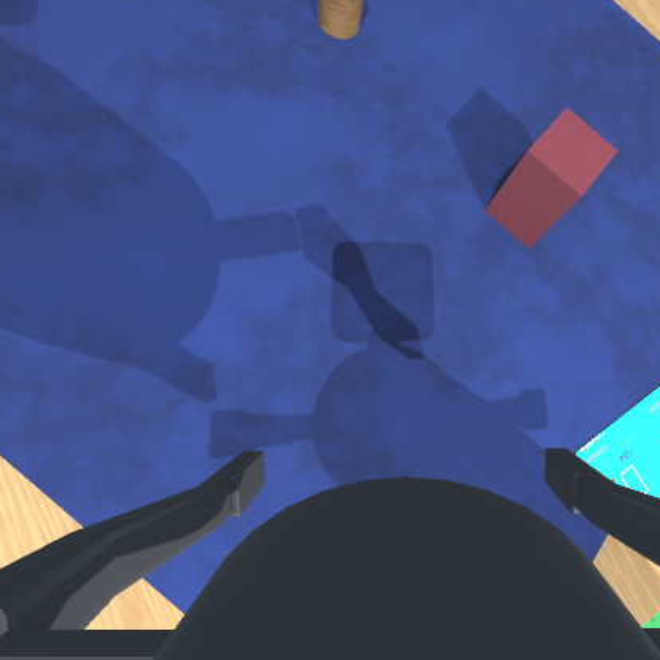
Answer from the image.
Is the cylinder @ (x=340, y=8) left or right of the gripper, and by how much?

33 mm left

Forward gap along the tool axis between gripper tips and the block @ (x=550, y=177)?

~67 mm

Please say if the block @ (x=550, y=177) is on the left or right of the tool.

right

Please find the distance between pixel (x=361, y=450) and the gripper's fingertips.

~51 mm

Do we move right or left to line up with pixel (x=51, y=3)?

left

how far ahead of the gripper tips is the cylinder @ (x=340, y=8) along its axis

~110 mm

